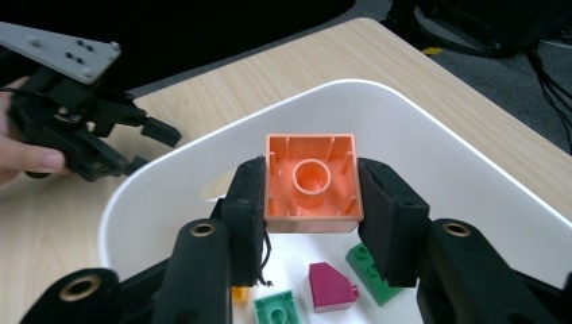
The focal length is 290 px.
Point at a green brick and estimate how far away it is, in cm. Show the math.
Position in the image: (358, 257)
Edges: (349, 250), (391, 298)
Apparent span = sqrt((391 - 349)^2 + (298 - 250)^2) = 64 px
Actual span ≈ 4.9 cm
Distance = focal length * actual span / apparent span = 290 * 4.9 / 64 = 22.2 cm
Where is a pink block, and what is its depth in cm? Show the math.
Position in the image: (335, 292)
Edges: (312, 289), (349, 282)
Apparent span = sqrt((349 - 312)^2 + (289 - 282)^2) = 38 px
Actual span ≈ 2.8 cm
Distance = focal length * actual span / apparent span = 290 * 2.8 / 38 = 21.4 cm
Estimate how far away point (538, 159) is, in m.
0.32
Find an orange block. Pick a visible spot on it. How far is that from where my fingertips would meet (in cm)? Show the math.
Where the fingertips would meet: at (308, 178), depth ≈ 11.2 cm
Orange block: at (312, 195), depth ≈ 9.3 cm
Forward = object depth - fingertip depth = 9.3 - 11.2 = -1.9 cm
Right of the fingertips ≈ 0.0 cm
Down from the fingertips ≈ 0.4 cm
Total distance = sqrt(forward^2 + right^2 + down^2) = sqrt((-1.9)^2 + 0.0^2 + 0.4^2) = 1.9 cm
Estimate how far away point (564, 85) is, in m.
1.28
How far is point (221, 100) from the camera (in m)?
0.40
